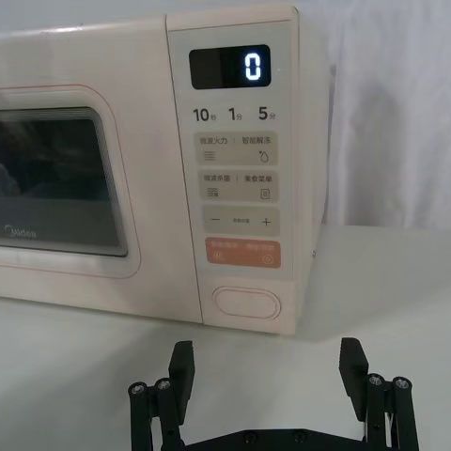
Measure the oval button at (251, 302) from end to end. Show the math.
Real size ≈ 5.6 cm
Opposite edges: (214, 299), (280, 306)
Apparent size = sqrt((280 - 214)^2 + (306 - 299)^2) = 66 px
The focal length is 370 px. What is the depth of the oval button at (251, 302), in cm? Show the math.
Depth = focal length * real size / apparent size = 370 * 5.6 / 66 = 31.4 cm
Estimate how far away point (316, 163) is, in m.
0.364
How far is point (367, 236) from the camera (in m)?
0.501
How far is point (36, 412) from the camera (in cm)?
26.3
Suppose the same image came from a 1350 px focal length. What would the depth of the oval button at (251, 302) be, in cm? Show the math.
Depth = focal length * real size / apparent size = 1350 * 5.6 / 66 = 114.5 cm
